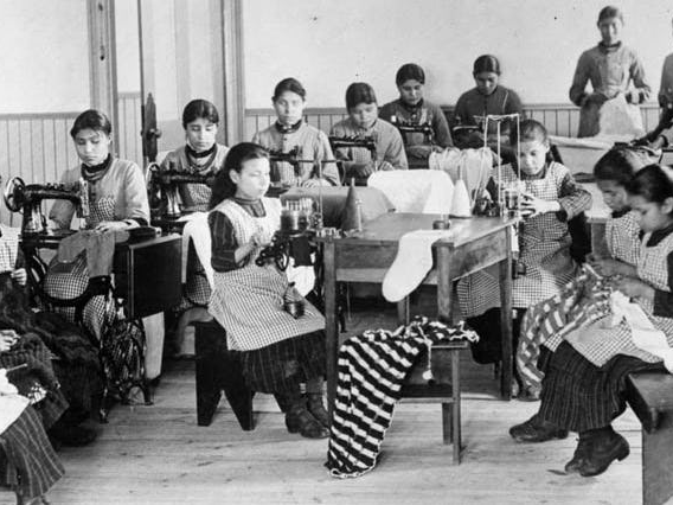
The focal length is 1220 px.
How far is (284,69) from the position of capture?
9.39 meters

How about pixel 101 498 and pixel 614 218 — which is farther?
pixel 614 218

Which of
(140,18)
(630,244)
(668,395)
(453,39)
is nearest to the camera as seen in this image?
(668,395)

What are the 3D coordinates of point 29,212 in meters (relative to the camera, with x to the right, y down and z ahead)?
(-1.29, -0.17, 5.10)

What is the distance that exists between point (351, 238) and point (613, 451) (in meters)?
1.17

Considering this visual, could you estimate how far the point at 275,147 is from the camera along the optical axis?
6.97 meters

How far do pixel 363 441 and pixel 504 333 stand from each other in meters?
1.22

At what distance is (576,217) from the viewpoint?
5554 mm

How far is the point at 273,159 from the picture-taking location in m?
6.07

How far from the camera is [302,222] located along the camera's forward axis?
4547mm

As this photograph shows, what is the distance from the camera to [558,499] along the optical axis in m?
3.98

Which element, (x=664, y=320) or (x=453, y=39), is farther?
(x=453, y=39)

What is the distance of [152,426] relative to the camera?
494 cm

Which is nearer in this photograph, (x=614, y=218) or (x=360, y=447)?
(x=360, y=447)

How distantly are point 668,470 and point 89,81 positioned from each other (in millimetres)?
5442

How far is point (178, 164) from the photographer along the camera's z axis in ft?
20.9

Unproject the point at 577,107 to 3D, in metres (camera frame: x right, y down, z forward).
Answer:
(1.77, -1.07, 8.92)

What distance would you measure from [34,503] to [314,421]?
48.2 inches

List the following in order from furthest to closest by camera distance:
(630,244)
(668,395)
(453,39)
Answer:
(453,39) → (630,244) → (668,395)

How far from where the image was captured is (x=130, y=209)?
5558 mm

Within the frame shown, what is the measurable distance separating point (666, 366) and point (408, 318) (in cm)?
142

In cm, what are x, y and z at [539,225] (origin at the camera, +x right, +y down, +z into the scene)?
(91, -12, 544)

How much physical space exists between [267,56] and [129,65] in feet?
4.18
